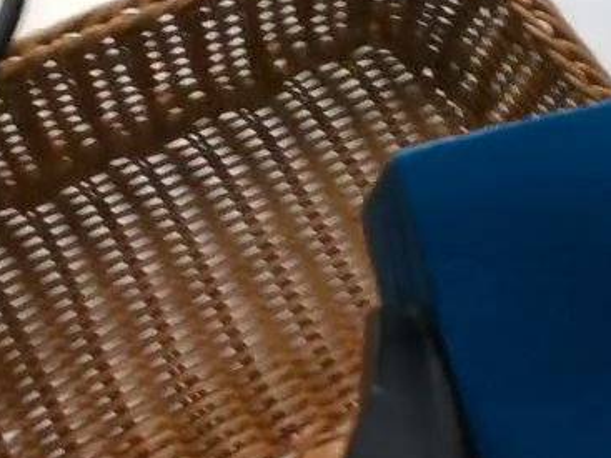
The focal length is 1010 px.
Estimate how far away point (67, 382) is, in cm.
43.6
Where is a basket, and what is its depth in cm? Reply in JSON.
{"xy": [182, 233], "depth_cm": 47.9}
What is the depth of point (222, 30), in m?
0.48
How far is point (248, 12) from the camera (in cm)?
48.6
